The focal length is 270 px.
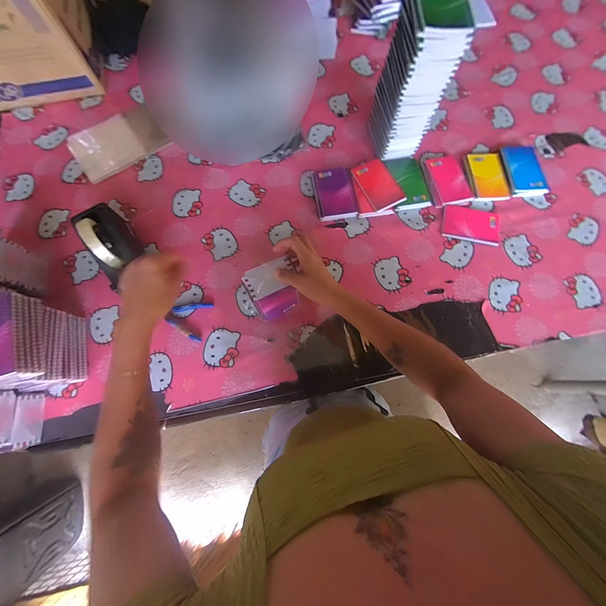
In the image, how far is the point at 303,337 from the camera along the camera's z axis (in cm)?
57.6

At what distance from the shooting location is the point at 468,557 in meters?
0.172

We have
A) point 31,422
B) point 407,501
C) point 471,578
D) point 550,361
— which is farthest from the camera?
point 550,361

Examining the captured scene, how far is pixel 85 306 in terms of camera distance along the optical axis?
0.591 metres

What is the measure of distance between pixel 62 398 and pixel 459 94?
126.3 centimetres

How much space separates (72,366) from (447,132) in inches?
40.62

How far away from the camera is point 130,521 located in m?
0.293

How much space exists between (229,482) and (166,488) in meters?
0.292

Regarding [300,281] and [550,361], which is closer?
[300,281]

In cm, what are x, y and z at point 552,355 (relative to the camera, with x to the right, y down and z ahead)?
(138.5, 29.0, 147.8)

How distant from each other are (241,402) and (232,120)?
23.75 inches

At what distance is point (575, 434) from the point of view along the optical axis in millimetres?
1426

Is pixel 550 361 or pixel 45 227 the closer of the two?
pixel 45 227

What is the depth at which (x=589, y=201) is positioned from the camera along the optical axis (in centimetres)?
68.8

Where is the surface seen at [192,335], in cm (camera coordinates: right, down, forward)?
(-23.4, 6.9, 56.5)

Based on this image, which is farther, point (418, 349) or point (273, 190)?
point (273, 190)

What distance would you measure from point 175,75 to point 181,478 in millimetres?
1545

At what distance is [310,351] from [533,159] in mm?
753

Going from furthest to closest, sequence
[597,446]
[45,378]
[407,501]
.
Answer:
1. [597,446]
2. [45,378]
3. [407,501]

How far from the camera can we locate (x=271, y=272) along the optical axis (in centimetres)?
47.2

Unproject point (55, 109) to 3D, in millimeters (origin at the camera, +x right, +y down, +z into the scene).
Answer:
(-696, -544, 749)

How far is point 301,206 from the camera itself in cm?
65.9

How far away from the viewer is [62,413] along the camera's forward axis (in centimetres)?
53.1
